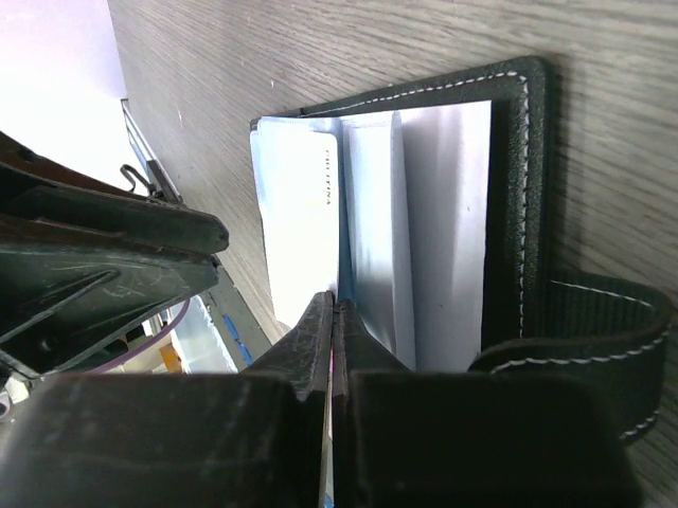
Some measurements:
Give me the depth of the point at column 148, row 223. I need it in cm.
16.7 cm
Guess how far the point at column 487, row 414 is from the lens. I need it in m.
0.032 m
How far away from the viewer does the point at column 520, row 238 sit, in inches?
3.4 in
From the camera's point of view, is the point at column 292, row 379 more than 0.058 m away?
yep
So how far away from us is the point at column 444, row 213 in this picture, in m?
0.102 m
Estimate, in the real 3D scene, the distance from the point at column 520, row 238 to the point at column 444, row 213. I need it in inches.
0.8 in
